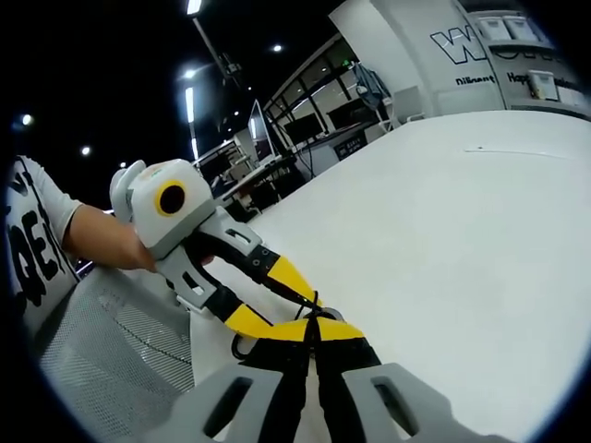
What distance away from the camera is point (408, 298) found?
0.433 feet

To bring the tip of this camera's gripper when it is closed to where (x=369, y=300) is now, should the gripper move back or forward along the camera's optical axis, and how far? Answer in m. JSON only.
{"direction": "forward", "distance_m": 0.027}

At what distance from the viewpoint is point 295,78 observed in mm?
3370

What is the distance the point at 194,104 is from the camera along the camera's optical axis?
244.6 centimetres

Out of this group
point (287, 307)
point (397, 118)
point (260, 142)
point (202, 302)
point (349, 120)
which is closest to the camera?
point (202, 302)

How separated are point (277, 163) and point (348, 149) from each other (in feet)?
5.224

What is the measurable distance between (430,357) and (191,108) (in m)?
3.673

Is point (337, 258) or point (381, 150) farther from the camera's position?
point (381, 150)

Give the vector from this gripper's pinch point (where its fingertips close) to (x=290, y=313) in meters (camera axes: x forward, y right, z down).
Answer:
(0.059, -0.019, 0.027)

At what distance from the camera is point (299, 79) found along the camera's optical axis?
11.125 ft

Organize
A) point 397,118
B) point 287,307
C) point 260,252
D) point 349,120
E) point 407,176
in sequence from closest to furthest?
1. point 260,252
2. point 287,307
3. point 407,176
4. point 397,118
5. point 349,120

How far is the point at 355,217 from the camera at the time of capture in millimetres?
286

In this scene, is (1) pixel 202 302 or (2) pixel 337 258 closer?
(1) pixel 202 302

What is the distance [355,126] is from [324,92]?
1.984m

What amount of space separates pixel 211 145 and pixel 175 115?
1.724 meters

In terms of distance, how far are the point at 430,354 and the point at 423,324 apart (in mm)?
26

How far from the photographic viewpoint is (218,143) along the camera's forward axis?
435.8cm

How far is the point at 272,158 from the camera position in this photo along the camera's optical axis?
0.696 meters

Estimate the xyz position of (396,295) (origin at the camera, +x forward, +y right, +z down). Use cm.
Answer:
(14.1, 7.5, 5.7)

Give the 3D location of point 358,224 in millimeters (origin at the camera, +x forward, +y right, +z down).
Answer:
(264, 74, -2)

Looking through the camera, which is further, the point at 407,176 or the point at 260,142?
the point at 260,142

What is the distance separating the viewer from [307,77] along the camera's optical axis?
322.5 cm

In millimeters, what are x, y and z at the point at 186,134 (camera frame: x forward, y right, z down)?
(3418, -2618, -2039)

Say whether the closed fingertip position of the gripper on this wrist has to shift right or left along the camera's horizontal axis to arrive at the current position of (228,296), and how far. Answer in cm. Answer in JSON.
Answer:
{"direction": "left", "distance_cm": 6.0}

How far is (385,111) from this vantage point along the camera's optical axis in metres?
1.962

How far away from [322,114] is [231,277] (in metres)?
4.127

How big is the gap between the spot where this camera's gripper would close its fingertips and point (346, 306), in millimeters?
48
